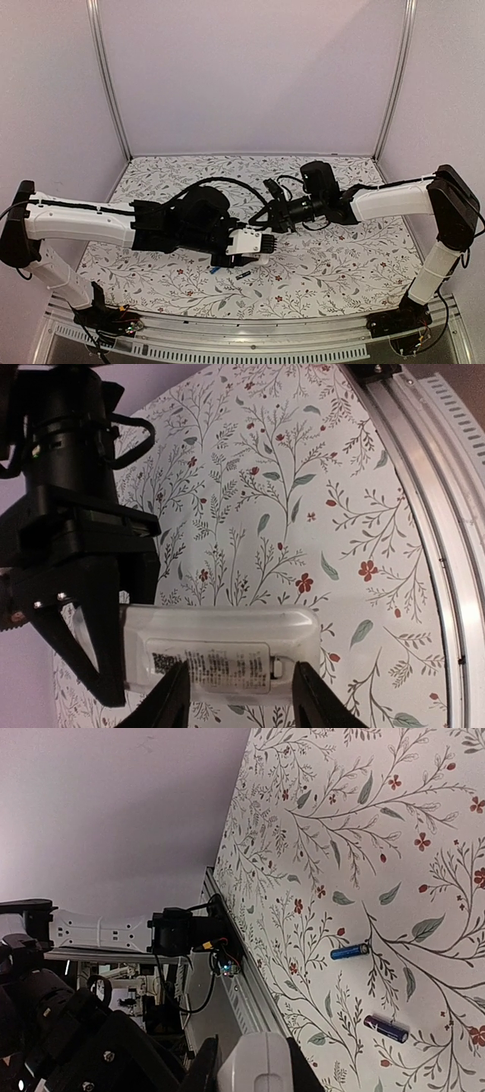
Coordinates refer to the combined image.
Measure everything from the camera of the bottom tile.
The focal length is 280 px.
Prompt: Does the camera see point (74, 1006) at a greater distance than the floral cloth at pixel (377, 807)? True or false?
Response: False

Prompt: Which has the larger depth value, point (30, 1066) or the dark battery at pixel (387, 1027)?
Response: The dark battery at pixel (387, 1027)

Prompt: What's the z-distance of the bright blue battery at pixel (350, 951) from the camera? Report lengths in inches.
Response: 9.5 in

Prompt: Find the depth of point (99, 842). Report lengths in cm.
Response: 60.0 cm

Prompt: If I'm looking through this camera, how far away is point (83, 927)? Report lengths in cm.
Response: 43.6 cm

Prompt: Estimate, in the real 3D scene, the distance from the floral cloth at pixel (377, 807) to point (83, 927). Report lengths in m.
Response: 0.468 m

